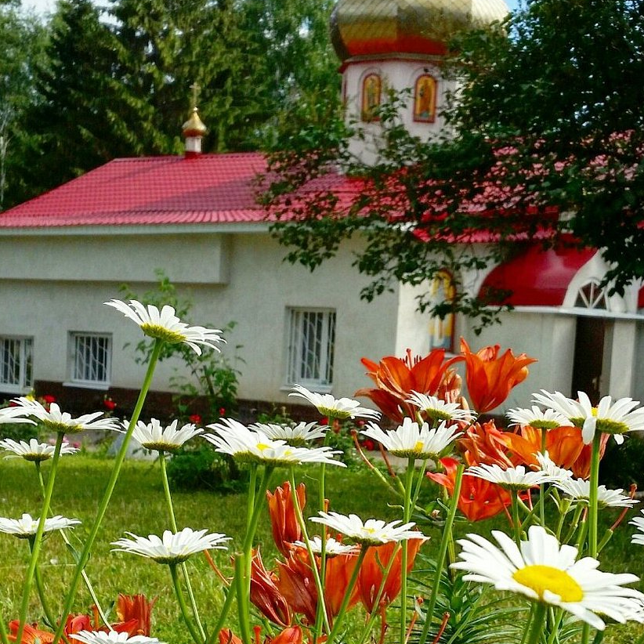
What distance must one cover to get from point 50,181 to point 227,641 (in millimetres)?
33531

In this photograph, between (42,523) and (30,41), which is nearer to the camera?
(42,523)

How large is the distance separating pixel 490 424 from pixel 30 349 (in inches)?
757

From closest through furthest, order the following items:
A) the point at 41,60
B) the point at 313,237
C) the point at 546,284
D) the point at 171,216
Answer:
the point at 313,237
the point at 546,284
the point at 171,216
the point at 41,60

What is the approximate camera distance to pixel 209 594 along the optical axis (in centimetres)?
553

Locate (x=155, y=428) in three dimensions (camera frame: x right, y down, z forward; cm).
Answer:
(-27, 17, 176)

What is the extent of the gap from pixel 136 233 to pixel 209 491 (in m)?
9.25

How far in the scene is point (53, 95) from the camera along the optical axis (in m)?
34.2

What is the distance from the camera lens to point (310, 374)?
1674cm

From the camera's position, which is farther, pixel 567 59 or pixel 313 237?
pixel 313 237

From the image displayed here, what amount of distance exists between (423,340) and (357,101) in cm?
515

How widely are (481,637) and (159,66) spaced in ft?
111

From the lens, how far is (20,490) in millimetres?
9423

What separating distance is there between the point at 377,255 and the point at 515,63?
225 centimetres

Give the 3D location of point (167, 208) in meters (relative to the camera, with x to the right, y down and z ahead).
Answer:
(-2.71, -1.99, 19.18)

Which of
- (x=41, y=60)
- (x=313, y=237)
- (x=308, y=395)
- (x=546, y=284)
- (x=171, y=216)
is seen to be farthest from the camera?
(x=41, y=60)

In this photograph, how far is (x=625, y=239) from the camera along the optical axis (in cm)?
920

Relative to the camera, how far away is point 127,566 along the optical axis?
247 inches

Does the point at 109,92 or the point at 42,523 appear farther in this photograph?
the point at 109,92

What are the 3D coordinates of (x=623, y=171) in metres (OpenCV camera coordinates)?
(2.45, -1.23, 8.77)

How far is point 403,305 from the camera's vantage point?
15.6m

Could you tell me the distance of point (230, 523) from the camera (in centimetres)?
775

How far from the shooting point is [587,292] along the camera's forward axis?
53.2ft
